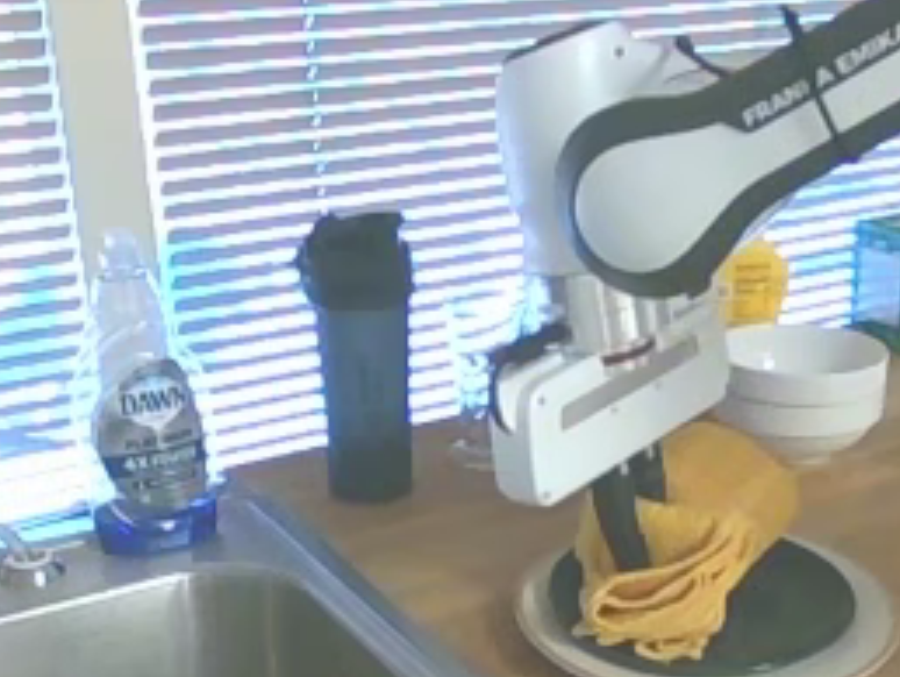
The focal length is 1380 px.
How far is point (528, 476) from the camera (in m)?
0.801
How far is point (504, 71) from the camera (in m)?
0.780
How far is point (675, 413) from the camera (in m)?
0.885
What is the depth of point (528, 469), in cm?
80.0
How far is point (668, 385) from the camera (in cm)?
87.6
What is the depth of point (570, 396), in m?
0.812
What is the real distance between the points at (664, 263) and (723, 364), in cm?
24.8
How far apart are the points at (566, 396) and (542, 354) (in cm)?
2.9
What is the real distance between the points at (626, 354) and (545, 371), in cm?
6.0
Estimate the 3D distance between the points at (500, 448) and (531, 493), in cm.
3.3
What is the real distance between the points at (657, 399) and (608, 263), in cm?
19.6
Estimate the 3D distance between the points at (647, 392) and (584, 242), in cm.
18.9
